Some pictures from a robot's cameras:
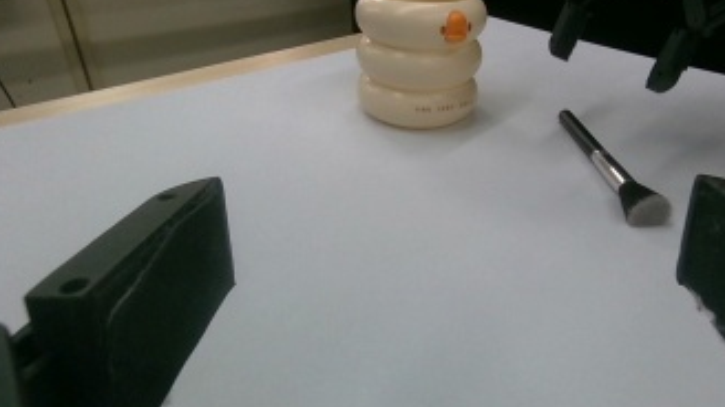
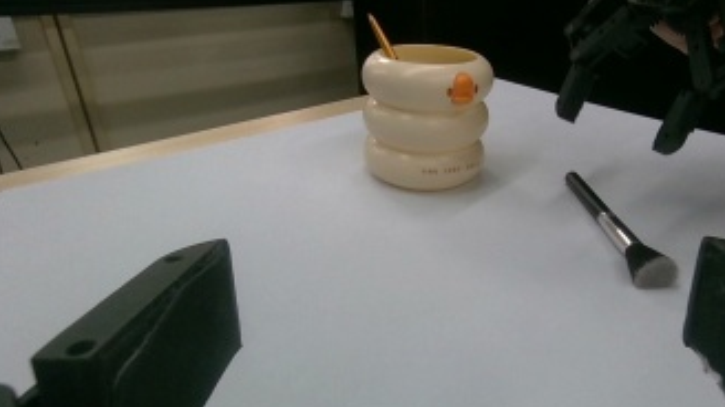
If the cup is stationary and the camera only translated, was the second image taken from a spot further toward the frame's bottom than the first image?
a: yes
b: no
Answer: b: no
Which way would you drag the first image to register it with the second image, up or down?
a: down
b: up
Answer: a: down
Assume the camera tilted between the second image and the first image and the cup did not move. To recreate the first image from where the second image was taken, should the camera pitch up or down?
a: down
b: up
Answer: a: down
